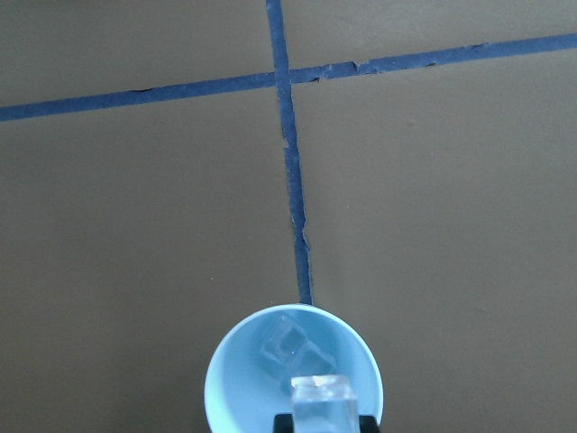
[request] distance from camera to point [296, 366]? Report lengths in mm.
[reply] It's about 253 mm away.
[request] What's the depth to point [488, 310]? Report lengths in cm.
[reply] I'd estimate 26.1 cm.
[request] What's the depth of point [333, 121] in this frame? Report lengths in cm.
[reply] I'd say 27.5 cm.
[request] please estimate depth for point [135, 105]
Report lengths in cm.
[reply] About 28.2 cm from the camera.
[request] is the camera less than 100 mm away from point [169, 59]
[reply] No.
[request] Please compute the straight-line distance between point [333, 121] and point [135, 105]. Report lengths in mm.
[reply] 134 mm or so.
